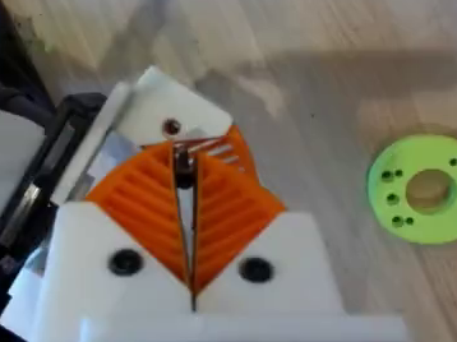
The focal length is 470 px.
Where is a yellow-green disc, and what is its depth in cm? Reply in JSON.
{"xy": [437, 225], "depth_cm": 37.0}
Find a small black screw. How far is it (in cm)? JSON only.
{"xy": [124, 260], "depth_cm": 14.1}
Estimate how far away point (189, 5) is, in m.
0.401
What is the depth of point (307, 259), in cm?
14.5
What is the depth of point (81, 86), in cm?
43.4
